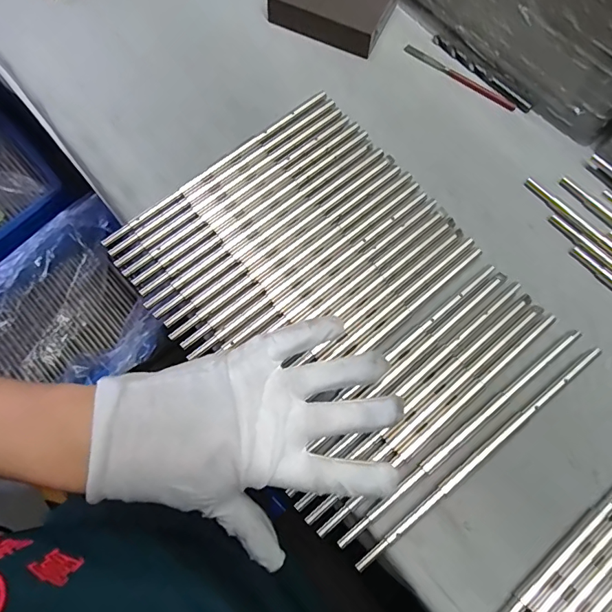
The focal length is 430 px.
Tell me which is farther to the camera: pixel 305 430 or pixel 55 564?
pixel 305 430

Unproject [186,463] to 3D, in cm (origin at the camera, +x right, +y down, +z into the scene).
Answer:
(-6.0, 7.8, 21.4)

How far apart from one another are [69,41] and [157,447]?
0.373 metres

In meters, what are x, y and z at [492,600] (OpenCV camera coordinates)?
(0.111, 0.175, 0.254)

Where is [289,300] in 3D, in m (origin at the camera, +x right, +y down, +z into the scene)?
(-0.012, -0.004, 0.304)

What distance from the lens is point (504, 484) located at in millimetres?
274

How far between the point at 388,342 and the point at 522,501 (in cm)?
12.9

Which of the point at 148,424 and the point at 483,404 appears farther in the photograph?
the point at 483,404

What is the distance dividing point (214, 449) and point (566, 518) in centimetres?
22.3

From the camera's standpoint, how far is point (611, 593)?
0.250 m

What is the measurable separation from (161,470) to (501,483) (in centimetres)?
20.9

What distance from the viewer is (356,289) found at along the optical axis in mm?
306

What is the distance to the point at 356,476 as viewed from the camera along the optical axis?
0.239 metres

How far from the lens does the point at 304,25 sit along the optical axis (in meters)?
0.364

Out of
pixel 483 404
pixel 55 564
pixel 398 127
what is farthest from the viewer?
pixel 398 127

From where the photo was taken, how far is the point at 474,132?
34.8 cm

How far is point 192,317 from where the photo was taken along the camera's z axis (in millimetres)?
300

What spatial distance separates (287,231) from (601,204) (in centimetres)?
24.0

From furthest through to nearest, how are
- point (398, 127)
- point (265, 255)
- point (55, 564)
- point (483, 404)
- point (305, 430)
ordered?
point (398, 127) > point (265, 255) > point (483, 404) > point (305, 430) > point (55, 564)

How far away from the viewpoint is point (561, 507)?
0.885ft

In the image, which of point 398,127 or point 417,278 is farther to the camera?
point 398,127

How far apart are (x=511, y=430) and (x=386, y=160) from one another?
0.709 ft

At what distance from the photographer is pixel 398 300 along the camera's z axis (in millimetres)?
305
